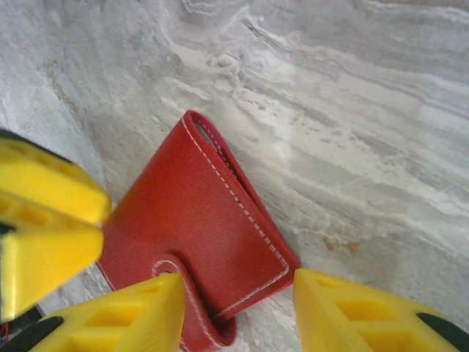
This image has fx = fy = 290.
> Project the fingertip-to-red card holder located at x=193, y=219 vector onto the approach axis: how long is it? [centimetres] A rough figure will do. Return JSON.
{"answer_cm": 3}
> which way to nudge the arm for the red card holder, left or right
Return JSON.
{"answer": "left"}
